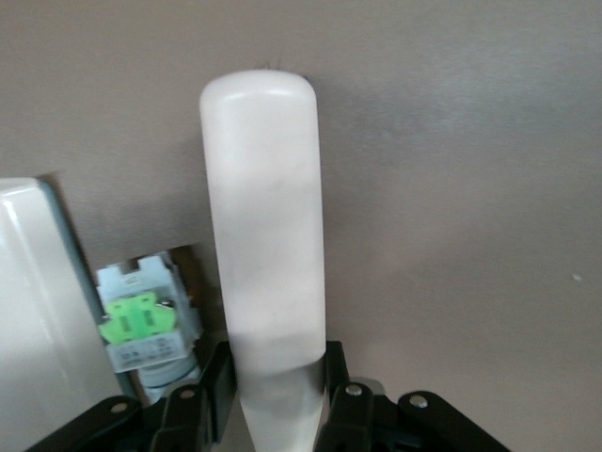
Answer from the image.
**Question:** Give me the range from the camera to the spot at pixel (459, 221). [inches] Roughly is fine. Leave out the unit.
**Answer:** 7

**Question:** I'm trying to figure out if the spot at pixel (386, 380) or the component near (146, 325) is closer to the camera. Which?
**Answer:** component near (146, 325)

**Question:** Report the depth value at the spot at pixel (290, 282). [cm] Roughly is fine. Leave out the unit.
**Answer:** 13

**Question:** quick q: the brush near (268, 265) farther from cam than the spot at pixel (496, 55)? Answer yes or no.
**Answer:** no

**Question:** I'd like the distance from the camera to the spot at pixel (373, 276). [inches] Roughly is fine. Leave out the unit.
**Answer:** 8

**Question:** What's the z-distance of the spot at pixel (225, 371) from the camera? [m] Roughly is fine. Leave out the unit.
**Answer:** 0.14

